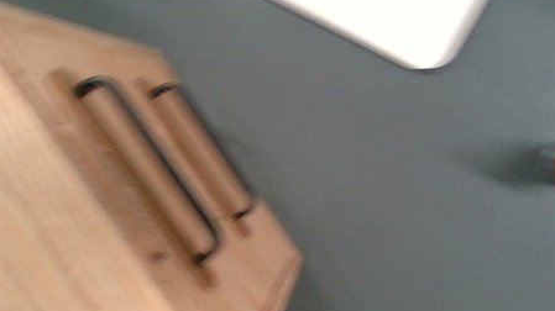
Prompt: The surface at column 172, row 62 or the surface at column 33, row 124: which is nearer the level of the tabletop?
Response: surface at column 172, row 62

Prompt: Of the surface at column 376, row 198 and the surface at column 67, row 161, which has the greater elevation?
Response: surface at column 67, row 161

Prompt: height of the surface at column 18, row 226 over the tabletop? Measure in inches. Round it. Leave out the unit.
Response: 14

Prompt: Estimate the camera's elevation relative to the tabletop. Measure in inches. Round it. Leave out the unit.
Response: 24

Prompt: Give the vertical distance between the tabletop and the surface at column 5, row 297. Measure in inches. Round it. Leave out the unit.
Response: 14

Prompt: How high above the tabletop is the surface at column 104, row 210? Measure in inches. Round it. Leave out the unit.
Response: 13

